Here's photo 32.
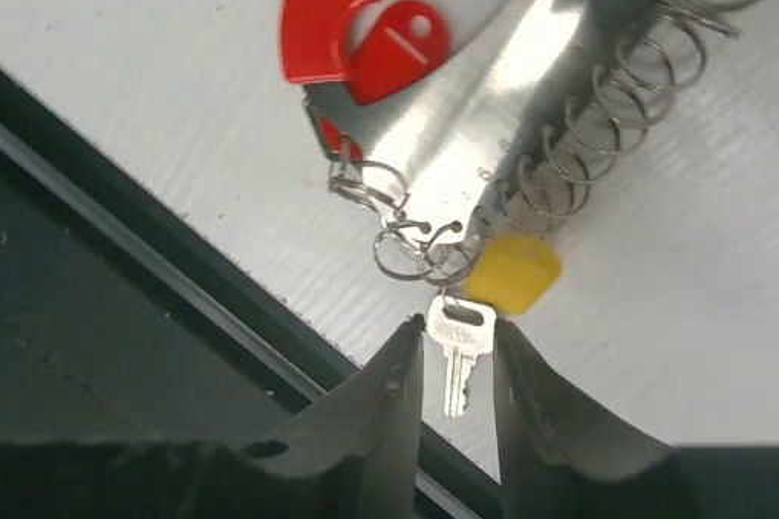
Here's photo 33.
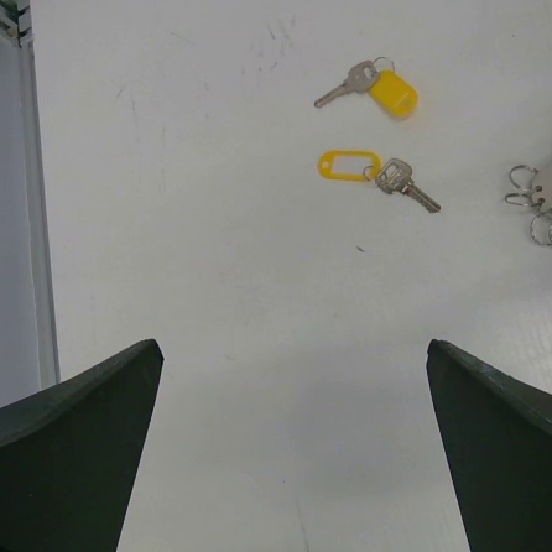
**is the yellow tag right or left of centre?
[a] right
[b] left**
a

